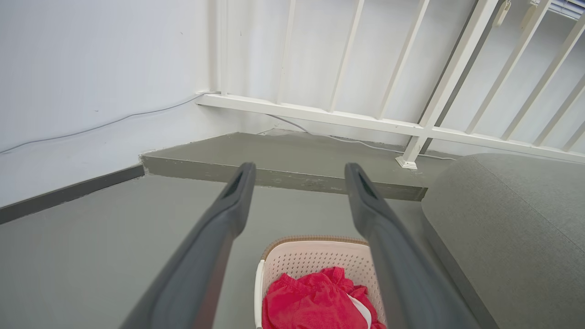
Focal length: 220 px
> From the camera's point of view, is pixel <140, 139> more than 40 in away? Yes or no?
No
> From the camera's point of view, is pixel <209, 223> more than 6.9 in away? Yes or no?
No
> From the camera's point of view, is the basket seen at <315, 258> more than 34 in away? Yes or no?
No
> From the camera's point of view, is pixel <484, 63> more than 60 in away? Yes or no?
No
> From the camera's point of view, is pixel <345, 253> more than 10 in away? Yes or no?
Yes
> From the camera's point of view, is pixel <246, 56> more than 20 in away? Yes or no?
Yes
